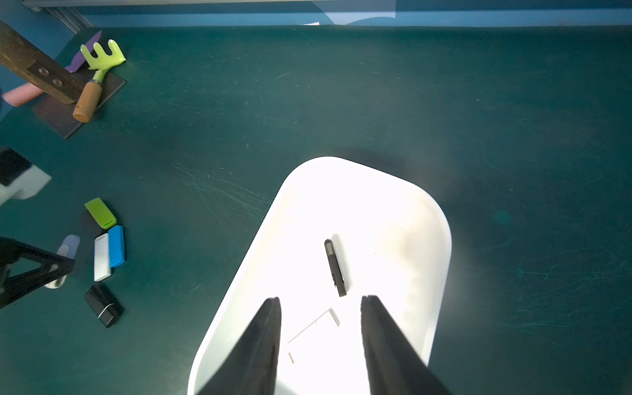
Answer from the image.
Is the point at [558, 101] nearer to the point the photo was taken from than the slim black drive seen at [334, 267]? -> No.
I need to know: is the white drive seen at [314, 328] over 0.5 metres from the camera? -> No.
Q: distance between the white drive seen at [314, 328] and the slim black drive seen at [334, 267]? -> Around 0.06 metres.
